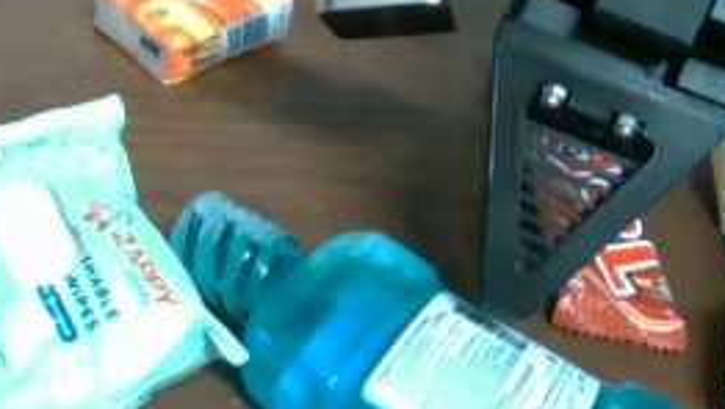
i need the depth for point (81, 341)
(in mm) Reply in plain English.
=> About 238 mm.
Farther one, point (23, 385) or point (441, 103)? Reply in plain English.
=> Probably point (441, 103).
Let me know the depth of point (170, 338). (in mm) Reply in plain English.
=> Its depth is about 244 mm.
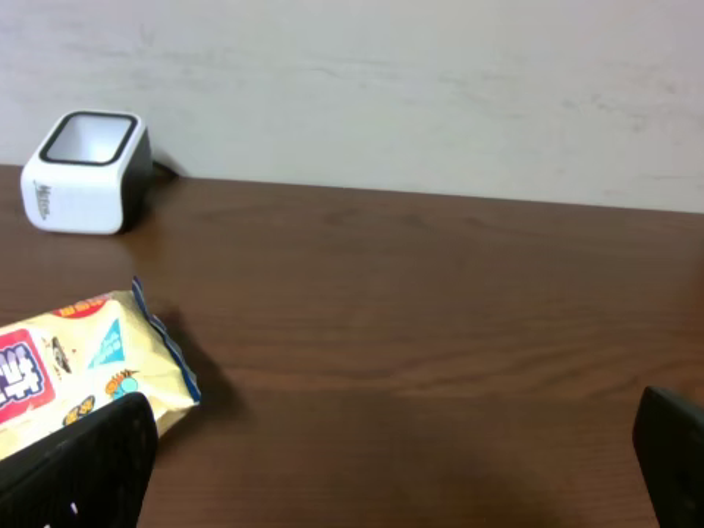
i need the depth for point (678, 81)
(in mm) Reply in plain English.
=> About 555 mm.
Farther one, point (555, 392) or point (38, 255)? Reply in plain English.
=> Probably point (38, 255).
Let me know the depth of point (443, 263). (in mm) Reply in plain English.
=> Its depth is about 478 mm.
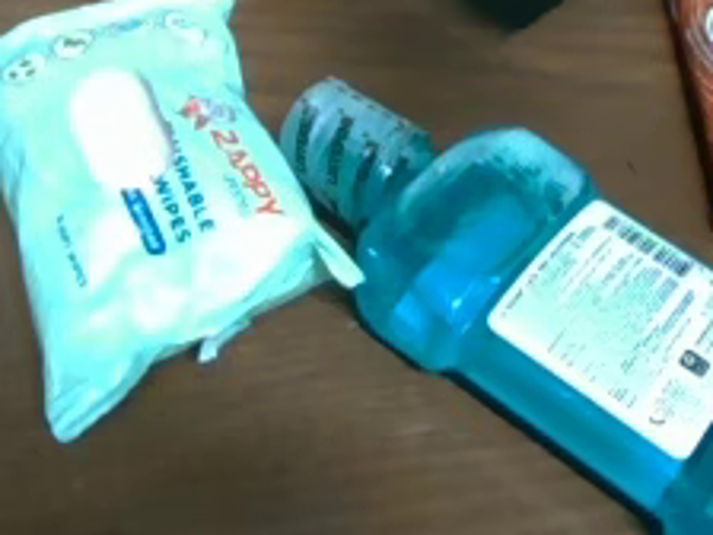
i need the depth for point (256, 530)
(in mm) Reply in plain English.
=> About 244 mm.
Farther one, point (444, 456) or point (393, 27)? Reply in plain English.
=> Probably point (393, 27).
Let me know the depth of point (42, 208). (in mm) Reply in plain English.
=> Its depth is about 259 mm.
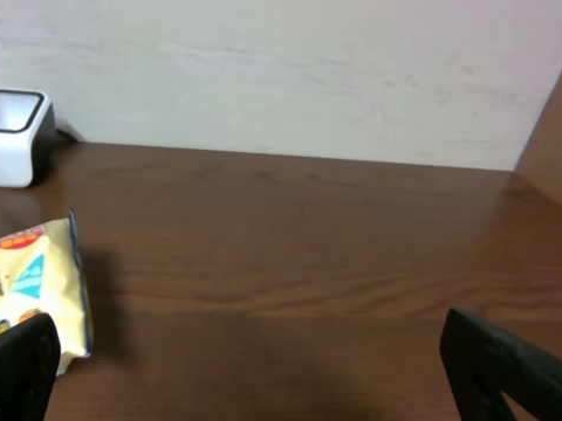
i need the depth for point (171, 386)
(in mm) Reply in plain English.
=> About 254 mm.
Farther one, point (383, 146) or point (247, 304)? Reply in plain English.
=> Probably point (383, 146).
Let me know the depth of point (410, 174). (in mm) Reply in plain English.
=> Its depth is about 648 mm.
